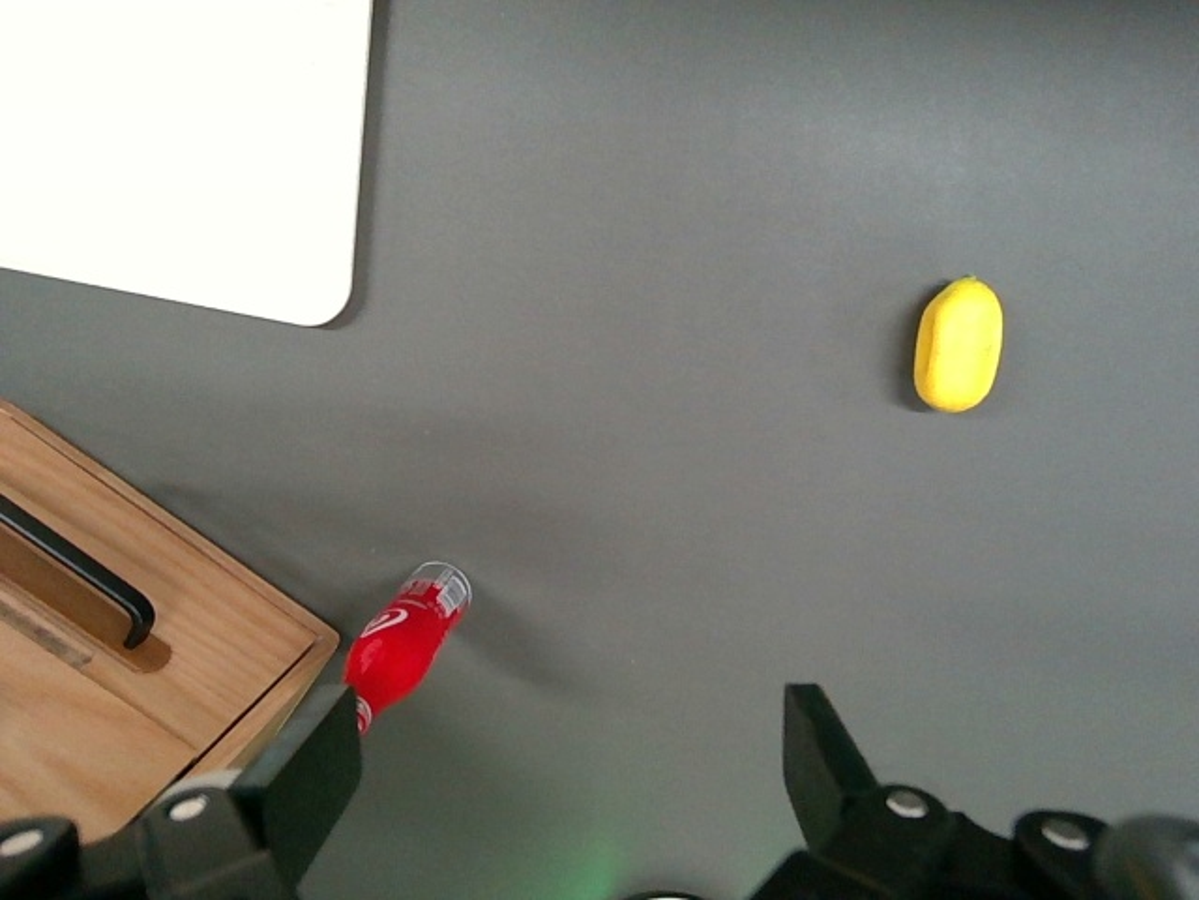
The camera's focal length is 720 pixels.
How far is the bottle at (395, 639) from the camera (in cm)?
47.7
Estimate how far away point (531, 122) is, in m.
0.48
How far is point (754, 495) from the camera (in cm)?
53.9
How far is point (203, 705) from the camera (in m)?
0.47
